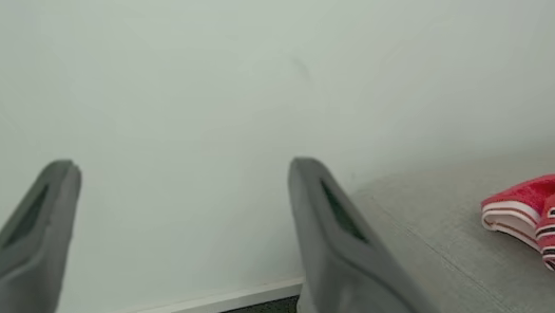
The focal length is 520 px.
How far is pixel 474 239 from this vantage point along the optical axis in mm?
571

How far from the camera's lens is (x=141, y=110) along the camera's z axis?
0.60 m

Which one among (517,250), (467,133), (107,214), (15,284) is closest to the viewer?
(15,284)

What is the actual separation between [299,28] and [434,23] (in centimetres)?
22.7

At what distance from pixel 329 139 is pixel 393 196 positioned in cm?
16.7

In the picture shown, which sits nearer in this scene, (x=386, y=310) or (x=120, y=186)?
(x=386, y=310)

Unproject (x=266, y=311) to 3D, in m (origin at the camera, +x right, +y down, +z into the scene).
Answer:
(-0.022, 0.256, 0.883)

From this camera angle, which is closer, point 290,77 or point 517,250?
point 517,250

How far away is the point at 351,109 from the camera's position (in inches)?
30.73

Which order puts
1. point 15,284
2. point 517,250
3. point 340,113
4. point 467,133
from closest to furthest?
point 15,284, point 517,250, point 340,113, point 467,133

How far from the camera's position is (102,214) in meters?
0.64

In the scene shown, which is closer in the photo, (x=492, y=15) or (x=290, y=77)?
(x=290, y=77)

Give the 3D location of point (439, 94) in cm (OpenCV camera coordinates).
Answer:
(24.4, -9.8, 86.1)

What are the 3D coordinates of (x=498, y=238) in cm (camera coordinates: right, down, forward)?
(21.4, 8.0, 56.7)

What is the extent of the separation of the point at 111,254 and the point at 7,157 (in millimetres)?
205

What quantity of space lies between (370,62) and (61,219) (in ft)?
2.31

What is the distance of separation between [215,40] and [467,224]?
0.34m

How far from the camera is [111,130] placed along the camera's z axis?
23.39 inches

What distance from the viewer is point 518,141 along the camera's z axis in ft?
3.33

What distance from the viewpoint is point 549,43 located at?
0.94m

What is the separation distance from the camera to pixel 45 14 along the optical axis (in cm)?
49.6

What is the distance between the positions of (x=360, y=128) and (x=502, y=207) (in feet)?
0.95

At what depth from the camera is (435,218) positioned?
1.976 feet
